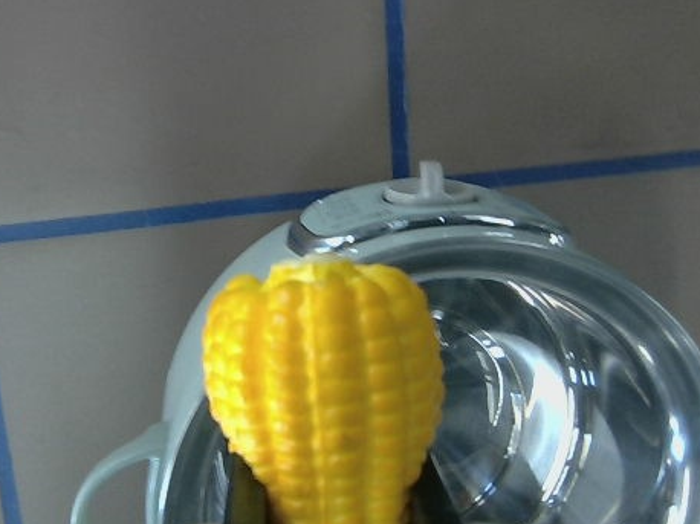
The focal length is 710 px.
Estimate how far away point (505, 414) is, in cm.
38.5
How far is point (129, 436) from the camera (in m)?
0.408
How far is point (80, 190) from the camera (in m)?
0.380
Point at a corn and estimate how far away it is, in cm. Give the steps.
Position in the image: (323, 367)
Endpoints: (223, 431), (433, 431)
Size in the image = 433 - 223 = 210 px
True size ≈ 4.4 cm
Distance from the camera = focal length × true size / size in the image = 710 × 4.4 / 210 = 14.9 cm
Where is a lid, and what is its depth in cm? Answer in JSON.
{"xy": [581, 445], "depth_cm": 34.9}
